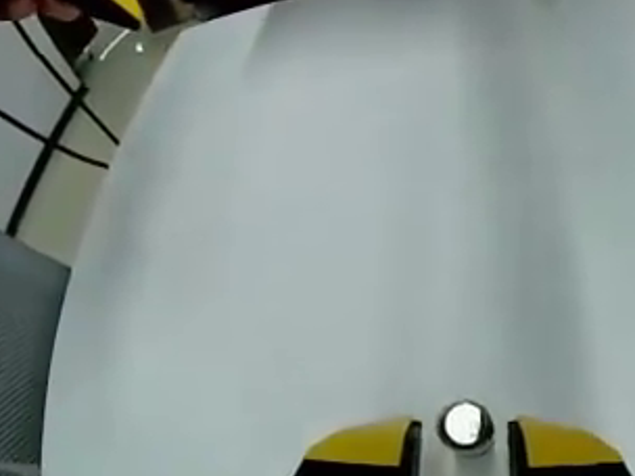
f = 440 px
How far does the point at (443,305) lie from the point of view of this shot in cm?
About 18.3 centimetres.
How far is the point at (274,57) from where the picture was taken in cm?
About 32.1 centimetres.
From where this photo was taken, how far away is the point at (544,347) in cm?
About 15.8 centimetres.
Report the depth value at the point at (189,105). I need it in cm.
About 32.5 centimetres.
